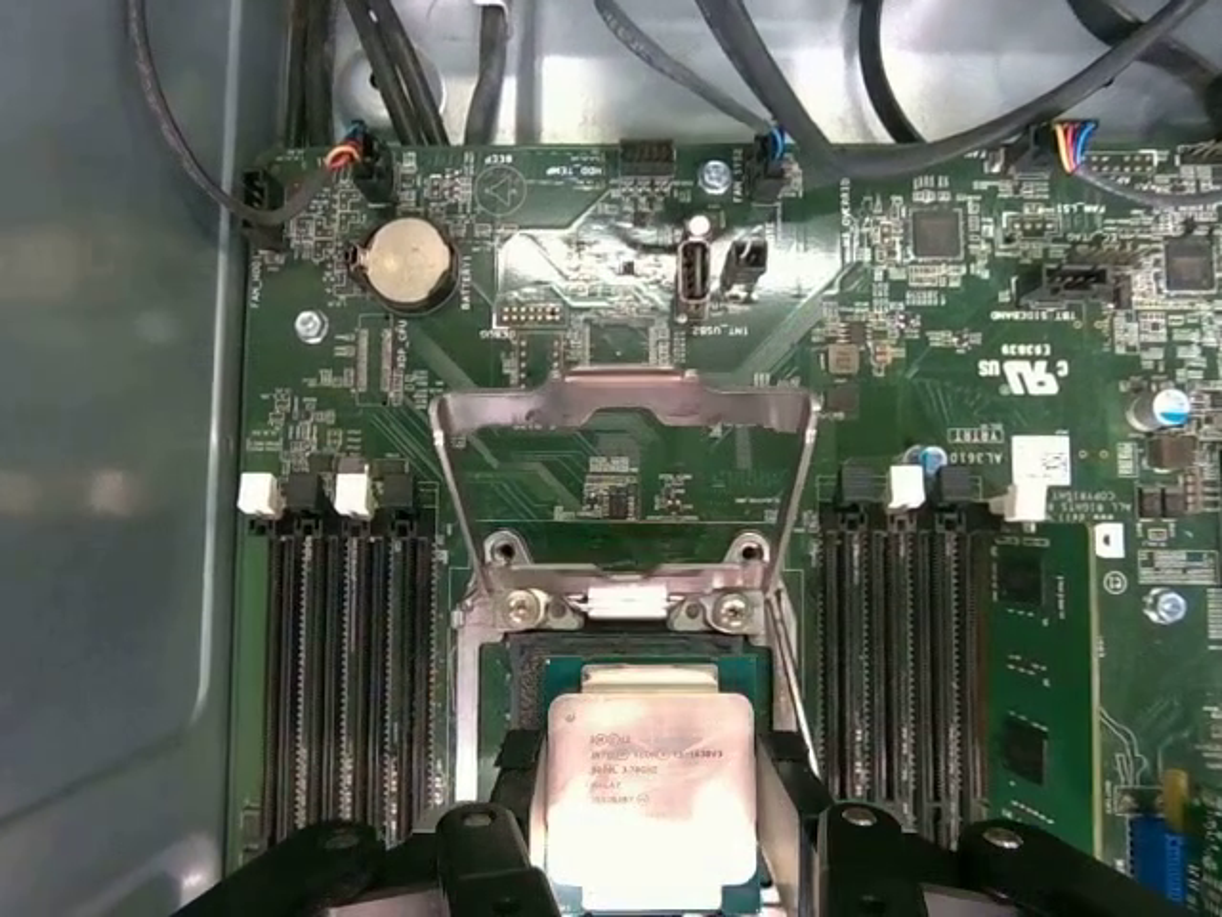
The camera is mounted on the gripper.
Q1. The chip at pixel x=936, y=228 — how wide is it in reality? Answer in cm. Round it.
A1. 1cm

